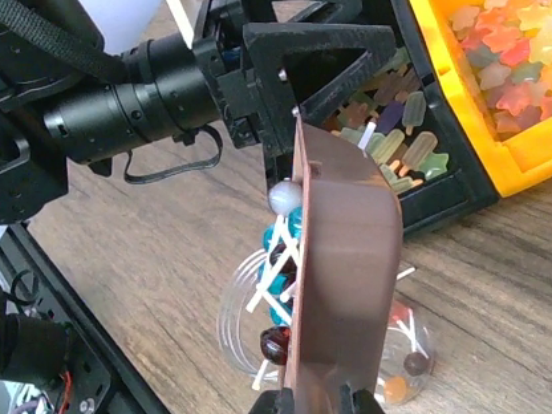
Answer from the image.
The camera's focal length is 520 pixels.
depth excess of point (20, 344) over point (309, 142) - 33.6 centimetres.
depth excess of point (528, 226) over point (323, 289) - 18.6 centimetres.
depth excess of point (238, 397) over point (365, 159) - 24.4 centimetres.
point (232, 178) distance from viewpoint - 48.2 centimetres.
